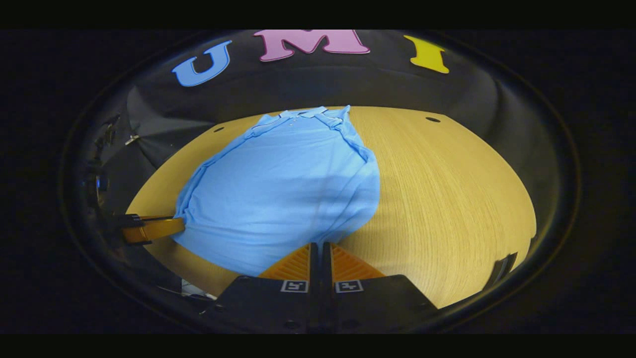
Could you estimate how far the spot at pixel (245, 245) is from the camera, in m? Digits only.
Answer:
0.157
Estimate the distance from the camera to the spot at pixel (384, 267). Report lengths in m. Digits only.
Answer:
0.120
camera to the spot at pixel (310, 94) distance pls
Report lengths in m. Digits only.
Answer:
0.498
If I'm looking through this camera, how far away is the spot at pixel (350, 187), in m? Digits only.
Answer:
0.202
